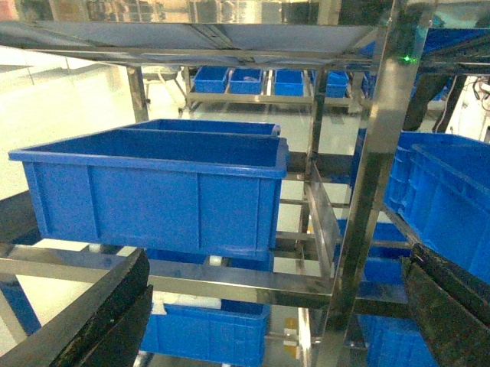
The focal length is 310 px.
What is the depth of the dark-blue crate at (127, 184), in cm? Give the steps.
Real size ≈ 43.6 cm
Edges: (26, 174), (278, 199)
Apparent size = √((278 - 26)² + (199 - 174)²) = 253 px
Distance = focal length × real size / apparent size = 310 × 43.6 / 253 = 53.4 cm
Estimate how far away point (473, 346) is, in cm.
7.3
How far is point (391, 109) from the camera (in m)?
0.322
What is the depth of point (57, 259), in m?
0.539
